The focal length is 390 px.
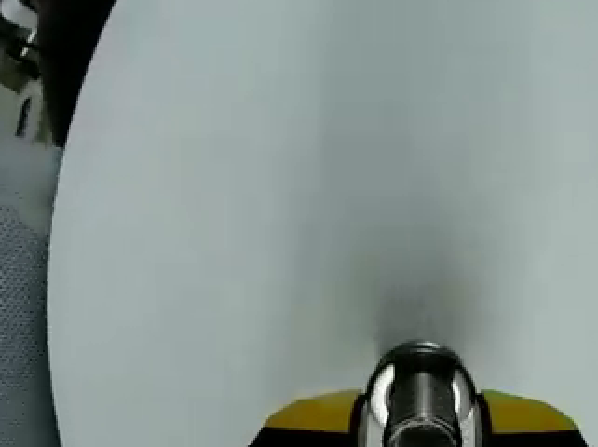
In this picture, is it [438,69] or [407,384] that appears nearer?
[407,384]

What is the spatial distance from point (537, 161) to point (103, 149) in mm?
224

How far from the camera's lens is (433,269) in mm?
144

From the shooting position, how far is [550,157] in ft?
0.439

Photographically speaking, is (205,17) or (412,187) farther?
(205,17)

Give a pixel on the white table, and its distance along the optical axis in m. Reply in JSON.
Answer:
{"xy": [530, 110], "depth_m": 0.139}

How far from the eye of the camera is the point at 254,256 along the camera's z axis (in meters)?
0.167

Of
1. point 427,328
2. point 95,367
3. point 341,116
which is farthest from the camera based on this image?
point 95,367

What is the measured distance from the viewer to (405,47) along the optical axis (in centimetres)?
16.0

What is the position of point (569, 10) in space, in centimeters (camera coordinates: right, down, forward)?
(12.4, -10.7, 13.7)

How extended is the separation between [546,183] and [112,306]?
216 millimetres

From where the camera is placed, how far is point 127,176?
0.198m

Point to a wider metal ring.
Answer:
(420, 375)

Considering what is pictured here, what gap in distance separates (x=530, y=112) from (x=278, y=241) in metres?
0.119

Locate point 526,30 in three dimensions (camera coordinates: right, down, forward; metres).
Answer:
(0.099, -0.091, 0.143)

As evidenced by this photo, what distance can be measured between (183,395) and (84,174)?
0.445 ft

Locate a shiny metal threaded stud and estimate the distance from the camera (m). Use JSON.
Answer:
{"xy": [420, 423], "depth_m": 0.078}

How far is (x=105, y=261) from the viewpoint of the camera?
0.196 meters

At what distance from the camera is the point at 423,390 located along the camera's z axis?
102 millimetres

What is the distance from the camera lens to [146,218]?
7.46 inches
